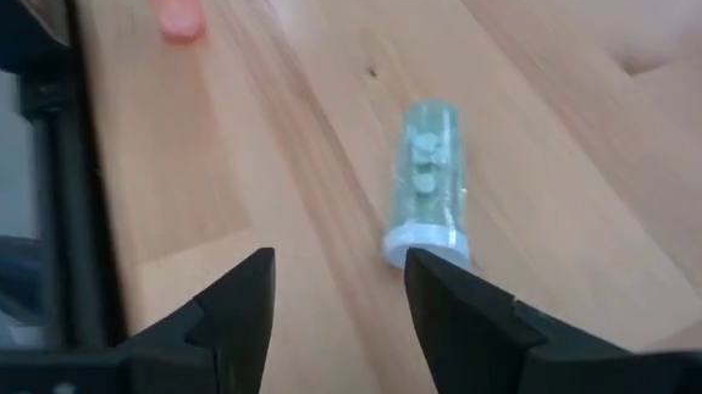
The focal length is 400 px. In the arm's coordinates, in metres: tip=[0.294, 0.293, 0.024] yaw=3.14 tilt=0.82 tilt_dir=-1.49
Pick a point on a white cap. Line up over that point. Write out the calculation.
White cap: at (435, 238)
Where the gripper would land: (350, 290)
Error right in the picture ≈ 0.027 m
Error up in the picture ≈ 0.010 m
Picture right, in the arm's axes = (cos(yaw), sin(yaw)) = (cos(3.14), sin(3.14)) = (-1.000, 0.002)
Picture up, in the arm's axes = (-sin(yaw), cos(yaw)) = (-0.002, -1.000)
Move = error right × picture right + error up × picture up = 0.027 × (-1.000, 0.002) + 0.010 × (-0.002, -1.000) = (-0.027, -0.010) m
New position = tip + move = (0.294, 0.293) + (-0.027, -0.010) = (0.267, 0.283) m
Length of the move = √((-0.027)² + (-0.010)²) = 0.029 m
Already lined up (within 0.02 m)? 0.029 ≥ 0.02, so no
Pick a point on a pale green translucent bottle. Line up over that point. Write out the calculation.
Pale green translucent bottle: at (429, 209)
Where the gripper would land: (350, 290)
Error right in the picture ≈ 0.026 m
Error up in the picture ≈ 0.021 m
Picture right, in the arm's axes = (cos(yaw), sin(yaw)) = (cos(3.14), sin(3.14)) = (-1.000, 0.002)
Picture up, in the arm's axes = (-sin(yaw), cos(yaw)) = (-0.002, -1.000)
Move = error right × picture right + error up × picture up = 0.026 × (-1.000, 0.002) + 0.021 × (-0.002, -1.000) = (-0.026, -0.021) m
New position = tip + move = (0.294, 0.293) + (-0.026, -0.021) = (0.268, 0.272) m
Length of the move = √((-0.026)² + (-0.021)²) = 0.033 m
Already lined up (within 0.02 m)? 0.033 ≥ 0.02, so no
